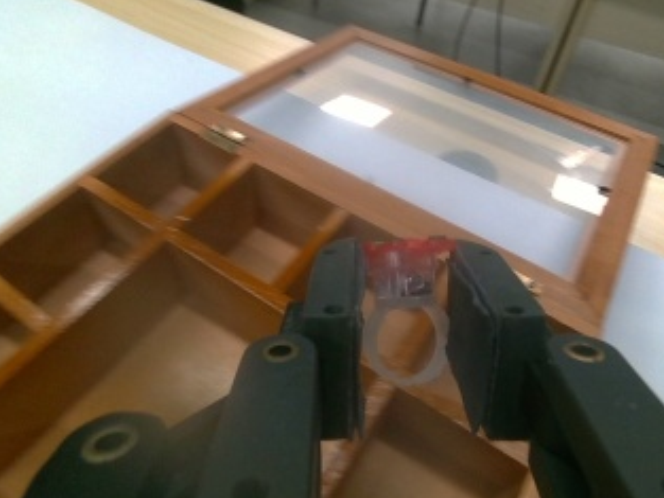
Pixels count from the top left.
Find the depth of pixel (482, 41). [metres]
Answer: 1.636 m
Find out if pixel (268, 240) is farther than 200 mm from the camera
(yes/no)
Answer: Yes
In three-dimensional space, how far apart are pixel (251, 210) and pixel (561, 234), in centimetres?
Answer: 18.9 cm
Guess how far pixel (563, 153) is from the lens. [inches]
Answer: 11.9 in
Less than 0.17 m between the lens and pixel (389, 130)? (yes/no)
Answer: No
